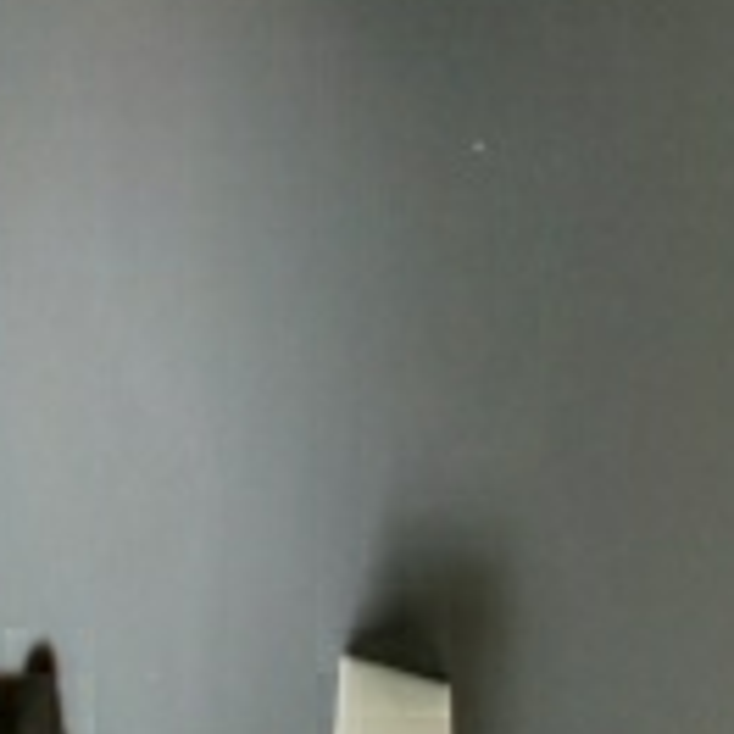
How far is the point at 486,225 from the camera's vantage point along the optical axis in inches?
5.80

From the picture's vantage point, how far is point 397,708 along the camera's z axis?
163mm

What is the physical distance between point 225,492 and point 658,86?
0.279 feet

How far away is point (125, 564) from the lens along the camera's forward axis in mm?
166

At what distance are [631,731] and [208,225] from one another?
94mm

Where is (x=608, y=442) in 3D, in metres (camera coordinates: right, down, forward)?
(0.042, 0.007, 0.155)

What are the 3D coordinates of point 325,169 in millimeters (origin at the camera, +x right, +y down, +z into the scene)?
(-7, -19, 147)

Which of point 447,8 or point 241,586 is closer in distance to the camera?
point 447,8

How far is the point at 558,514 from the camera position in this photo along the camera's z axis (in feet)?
0.520

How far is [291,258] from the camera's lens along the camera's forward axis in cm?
15.1

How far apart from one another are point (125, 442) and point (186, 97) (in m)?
0.039

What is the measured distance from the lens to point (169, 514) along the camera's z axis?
0.535 ft

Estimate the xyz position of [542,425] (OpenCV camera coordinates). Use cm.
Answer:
(3.1, 0.6, 15.5)

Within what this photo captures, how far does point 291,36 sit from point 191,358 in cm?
3.8

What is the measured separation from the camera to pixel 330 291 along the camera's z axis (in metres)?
0.152

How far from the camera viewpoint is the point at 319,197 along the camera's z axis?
5.83 inches

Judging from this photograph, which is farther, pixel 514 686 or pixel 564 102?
pixel 514 686

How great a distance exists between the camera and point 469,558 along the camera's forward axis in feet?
0.529

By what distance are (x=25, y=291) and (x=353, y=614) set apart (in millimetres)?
67

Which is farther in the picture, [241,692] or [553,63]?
[241,692]
